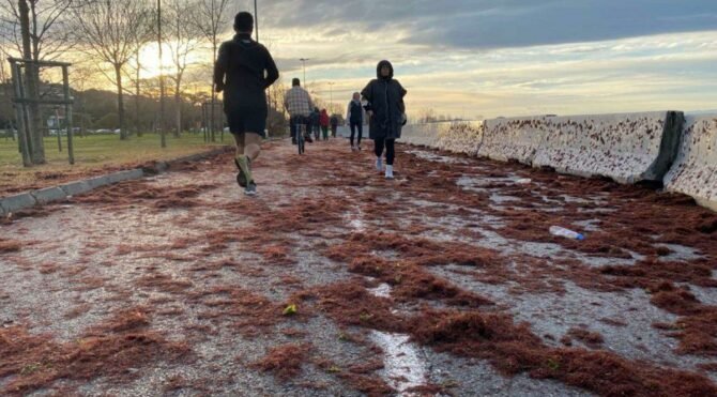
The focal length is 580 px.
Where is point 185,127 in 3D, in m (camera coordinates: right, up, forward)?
(-23.62, 9.65, 79.25)

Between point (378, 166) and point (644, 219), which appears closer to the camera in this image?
point (644, 219)

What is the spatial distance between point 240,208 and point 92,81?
134 feet

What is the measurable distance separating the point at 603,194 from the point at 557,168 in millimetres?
3057

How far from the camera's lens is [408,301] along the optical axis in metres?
3.25

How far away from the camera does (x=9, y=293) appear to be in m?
3.44

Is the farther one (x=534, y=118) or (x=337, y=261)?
(x=534, y=118)

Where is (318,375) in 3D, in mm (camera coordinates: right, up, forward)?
(-163, -717, 2355)

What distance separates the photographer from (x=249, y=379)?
91.6 inches

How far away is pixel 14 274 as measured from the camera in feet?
12.7

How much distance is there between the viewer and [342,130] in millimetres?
70000

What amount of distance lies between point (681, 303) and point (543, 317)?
863 millimetres

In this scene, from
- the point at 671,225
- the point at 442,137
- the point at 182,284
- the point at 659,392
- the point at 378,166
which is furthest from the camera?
the point at 442,137

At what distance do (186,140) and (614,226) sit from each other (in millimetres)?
29864

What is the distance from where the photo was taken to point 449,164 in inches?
527

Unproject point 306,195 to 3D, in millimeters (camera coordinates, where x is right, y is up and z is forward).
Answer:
(-694, 43, 7750)

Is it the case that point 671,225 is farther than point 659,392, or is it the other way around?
point 671,225

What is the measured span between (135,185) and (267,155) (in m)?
8.60

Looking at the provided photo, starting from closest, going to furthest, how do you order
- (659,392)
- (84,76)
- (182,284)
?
(659,392)
(182,284)
(84,76)

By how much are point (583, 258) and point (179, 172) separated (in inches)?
346

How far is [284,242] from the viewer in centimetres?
479

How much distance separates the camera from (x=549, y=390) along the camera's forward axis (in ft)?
7.37

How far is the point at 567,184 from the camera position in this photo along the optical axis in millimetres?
8750
